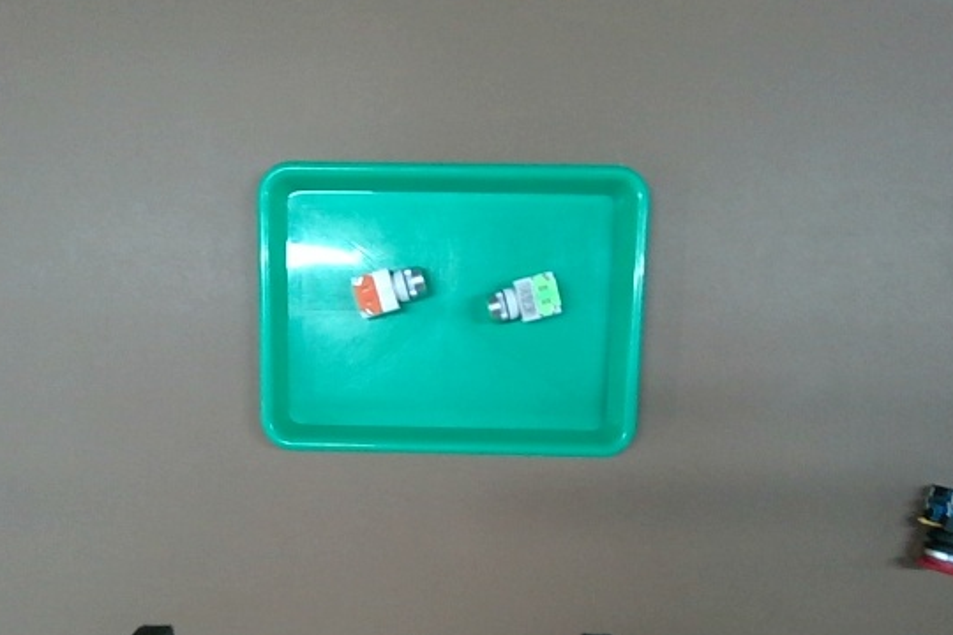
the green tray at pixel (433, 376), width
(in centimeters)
34 centimeters
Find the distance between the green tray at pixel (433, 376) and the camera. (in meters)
0.64 meters
